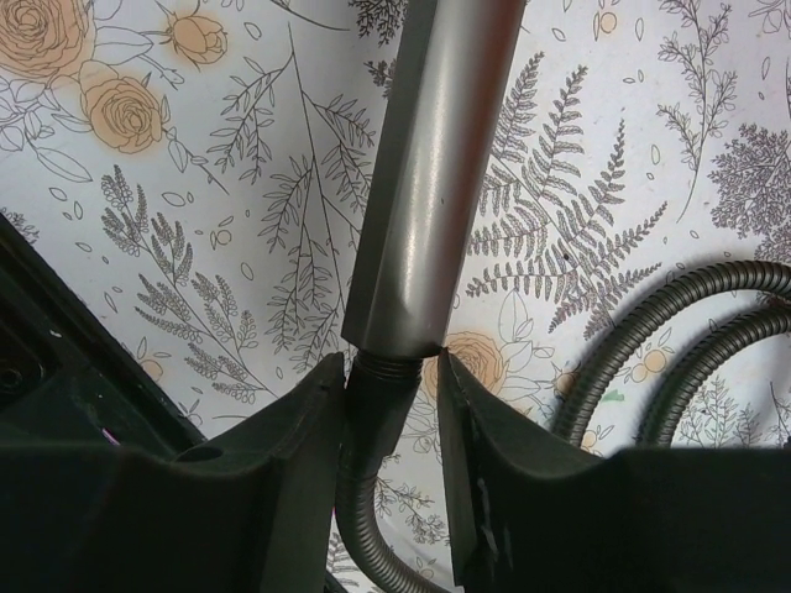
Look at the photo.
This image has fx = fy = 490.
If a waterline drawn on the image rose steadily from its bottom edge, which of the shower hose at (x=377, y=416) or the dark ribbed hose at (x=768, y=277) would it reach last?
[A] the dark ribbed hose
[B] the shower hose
A
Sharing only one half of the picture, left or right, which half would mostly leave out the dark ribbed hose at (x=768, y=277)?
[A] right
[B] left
B
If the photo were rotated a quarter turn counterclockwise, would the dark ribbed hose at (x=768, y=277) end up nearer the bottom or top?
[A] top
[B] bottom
A
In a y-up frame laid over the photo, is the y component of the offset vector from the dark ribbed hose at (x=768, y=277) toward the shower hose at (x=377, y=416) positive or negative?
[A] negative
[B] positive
A
